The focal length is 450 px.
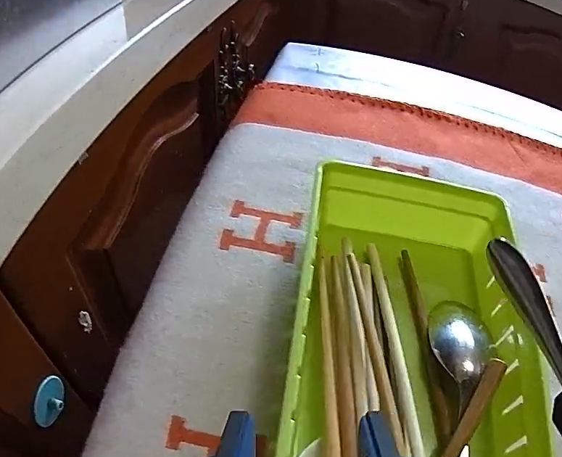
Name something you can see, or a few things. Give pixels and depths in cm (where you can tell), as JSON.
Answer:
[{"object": "green tray", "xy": [415, 186], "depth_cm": 25.9}, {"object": "metal fork", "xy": [527, 294]}, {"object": "metal spoon", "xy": [458, 342], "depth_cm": 21.5}]

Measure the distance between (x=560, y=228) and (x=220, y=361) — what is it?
0.28 metres

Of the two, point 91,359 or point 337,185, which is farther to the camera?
point 91,359

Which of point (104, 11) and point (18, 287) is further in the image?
point (104, 11)

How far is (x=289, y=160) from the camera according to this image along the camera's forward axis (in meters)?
0.33

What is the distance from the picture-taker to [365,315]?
0.22 m

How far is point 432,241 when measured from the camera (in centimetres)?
27.9

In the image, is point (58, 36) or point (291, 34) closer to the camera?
point (58, 36)

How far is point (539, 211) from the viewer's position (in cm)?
32.1

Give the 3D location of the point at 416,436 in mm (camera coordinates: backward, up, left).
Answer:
(-171, -88, -59)

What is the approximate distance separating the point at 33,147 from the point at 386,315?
0.638 ft

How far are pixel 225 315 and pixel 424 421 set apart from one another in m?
0.12

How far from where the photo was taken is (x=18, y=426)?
0.22 m

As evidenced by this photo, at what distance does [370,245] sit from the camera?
0.869 ft

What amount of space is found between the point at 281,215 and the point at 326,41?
70.9 cm

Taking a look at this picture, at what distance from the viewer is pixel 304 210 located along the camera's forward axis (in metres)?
0.29

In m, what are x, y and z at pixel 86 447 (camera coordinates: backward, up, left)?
(-0.182, -0.101, 0.096)

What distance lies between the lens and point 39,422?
241 millimetres
